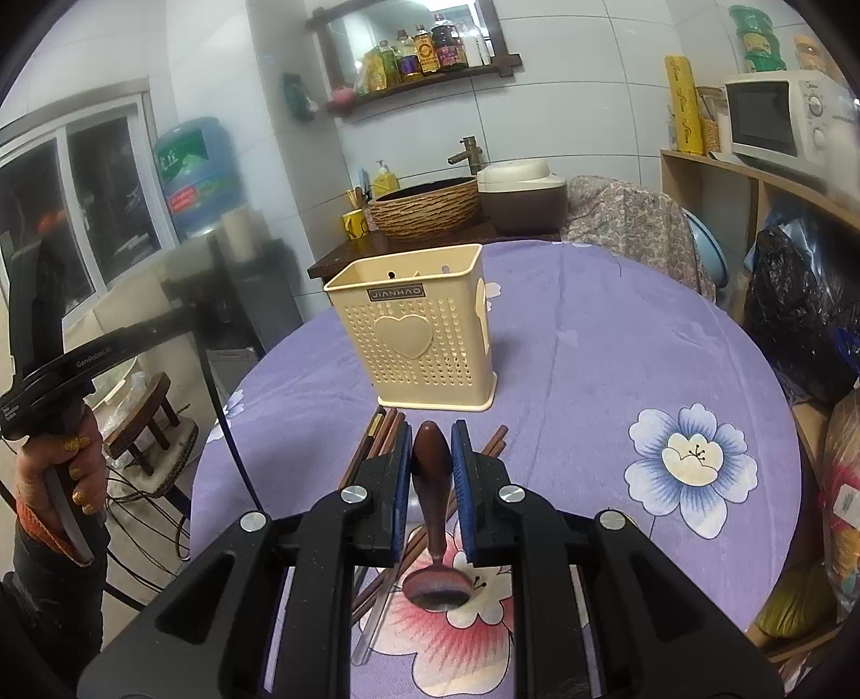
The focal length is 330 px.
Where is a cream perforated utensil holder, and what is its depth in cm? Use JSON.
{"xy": [425, 344], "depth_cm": 29.7}
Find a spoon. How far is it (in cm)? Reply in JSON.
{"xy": [433, 484], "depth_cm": 10.6}
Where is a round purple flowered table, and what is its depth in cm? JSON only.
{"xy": [592, 350], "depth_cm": 35.9}
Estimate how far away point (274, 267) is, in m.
1.005
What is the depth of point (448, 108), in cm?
99.3
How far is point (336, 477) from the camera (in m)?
0.297
